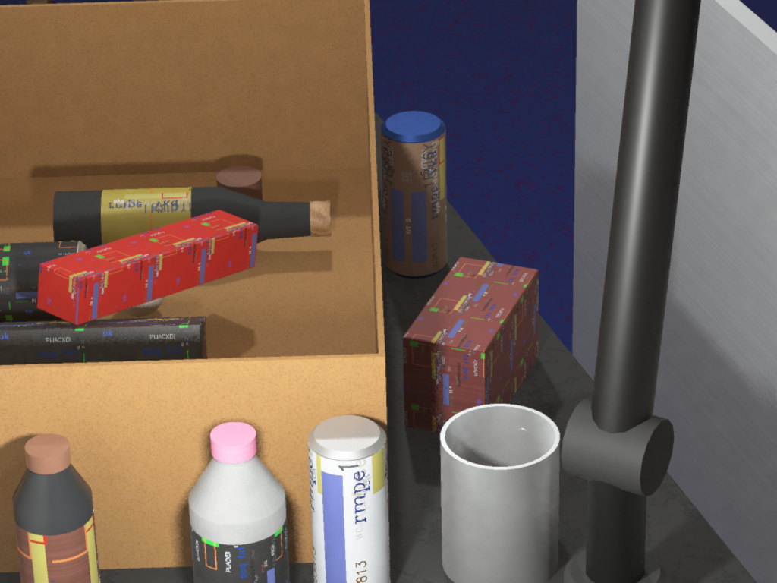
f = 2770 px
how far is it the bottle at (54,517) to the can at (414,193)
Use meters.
About 0.53 m, straight-line.
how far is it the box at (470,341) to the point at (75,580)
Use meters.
About 0.37 m, straight-line.
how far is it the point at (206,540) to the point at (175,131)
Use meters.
About 0.71 m, straight-line.
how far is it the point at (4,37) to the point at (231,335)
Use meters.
About 0.37 m, straight-line.
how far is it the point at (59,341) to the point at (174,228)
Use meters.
About 0.18 m, straight-line.
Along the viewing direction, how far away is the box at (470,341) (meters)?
2.07 m, roughly.
